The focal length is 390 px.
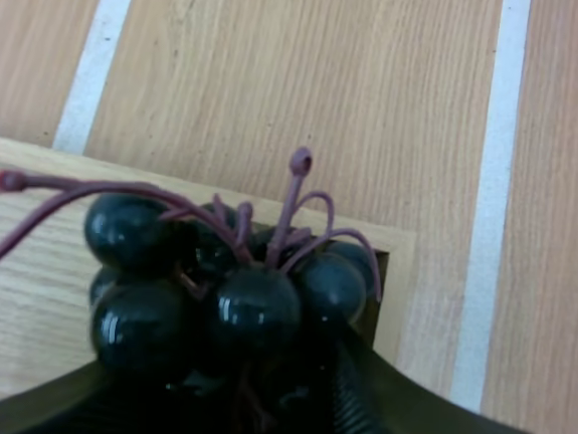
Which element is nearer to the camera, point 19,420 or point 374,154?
point 19,420

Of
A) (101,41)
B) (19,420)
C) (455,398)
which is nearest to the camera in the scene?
(19,420)

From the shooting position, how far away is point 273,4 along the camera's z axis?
156 millimetres

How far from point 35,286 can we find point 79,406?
7.1 cm

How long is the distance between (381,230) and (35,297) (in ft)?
0.376

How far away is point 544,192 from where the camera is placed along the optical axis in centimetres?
14.5

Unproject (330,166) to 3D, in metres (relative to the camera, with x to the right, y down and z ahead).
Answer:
(0.015, -0.019, 0.145)

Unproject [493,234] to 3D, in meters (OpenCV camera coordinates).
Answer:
(0.076, 0.007, 0.142)

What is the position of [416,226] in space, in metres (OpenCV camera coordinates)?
(0.047, 0.004, 0.142)

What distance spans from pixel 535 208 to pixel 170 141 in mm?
139

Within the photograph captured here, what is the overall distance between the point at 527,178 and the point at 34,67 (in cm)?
19.2

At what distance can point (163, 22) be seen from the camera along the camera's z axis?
0.154 m

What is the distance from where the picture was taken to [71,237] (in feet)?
0.431

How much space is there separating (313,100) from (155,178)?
0.066 m

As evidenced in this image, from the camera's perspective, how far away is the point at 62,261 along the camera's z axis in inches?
5.13

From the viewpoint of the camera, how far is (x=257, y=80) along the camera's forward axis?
15.1 cm

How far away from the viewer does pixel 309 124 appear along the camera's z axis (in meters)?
0.148

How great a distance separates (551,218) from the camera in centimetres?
14.3

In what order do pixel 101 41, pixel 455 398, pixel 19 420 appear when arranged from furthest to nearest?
pixel 101 41 → pixel 455 398 → pixel 19 420

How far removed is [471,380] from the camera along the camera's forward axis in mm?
133

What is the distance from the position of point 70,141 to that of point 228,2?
8.1 centimetres

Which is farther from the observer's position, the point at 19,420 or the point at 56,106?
the point at 56,106
